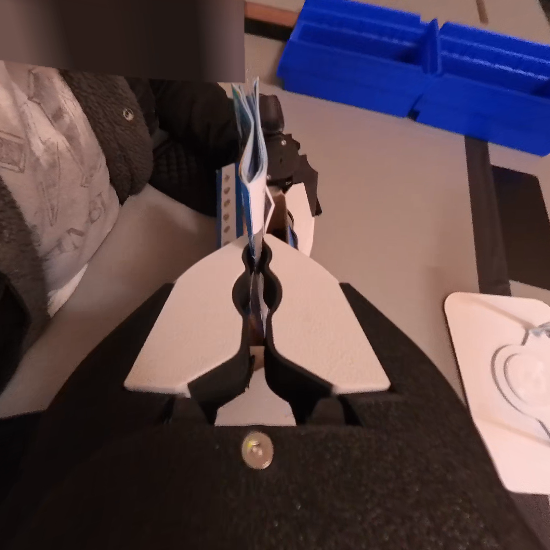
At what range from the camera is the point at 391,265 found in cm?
43.1

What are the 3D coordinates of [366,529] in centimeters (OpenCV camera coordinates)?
(1.3, 3.7, 4.5)

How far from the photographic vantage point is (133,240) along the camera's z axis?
39.1cm

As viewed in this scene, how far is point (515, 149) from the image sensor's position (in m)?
0.580

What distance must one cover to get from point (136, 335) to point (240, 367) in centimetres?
3.1

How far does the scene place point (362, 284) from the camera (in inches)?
16.20

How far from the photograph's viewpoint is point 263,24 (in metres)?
0.650

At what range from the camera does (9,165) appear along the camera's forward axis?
0.678 feet

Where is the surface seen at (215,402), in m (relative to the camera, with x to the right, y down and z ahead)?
(-0.016, 0.033, 0.074)

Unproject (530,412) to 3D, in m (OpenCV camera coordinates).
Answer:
(0.303, 0.162, 0.363)

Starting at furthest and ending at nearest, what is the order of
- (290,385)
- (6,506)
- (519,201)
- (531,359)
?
(519,201) > (531,359) > (290,385) > (6,506)

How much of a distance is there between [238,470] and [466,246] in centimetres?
52.5

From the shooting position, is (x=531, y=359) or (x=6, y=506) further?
(x=531, y=359)

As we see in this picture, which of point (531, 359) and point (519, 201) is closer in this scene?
point (531, 359)

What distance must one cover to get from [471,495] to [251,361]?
0.921ft

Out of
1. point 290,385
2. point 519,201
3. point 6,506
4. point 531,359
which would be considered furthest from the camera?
point 519,201

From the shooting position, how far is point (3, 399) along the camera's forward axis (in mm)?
295

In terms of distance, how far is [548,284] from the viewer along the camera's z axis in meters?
0.453

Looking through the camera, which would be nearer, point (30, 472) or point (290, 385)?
point (30, 472)

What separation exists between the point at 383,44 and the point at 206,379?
2.711 ft

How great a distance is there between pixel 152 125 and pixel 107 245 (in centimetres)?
20.9

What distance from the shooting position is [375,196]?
19.04 inches

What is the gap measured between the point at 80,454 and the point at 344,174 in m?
0.520
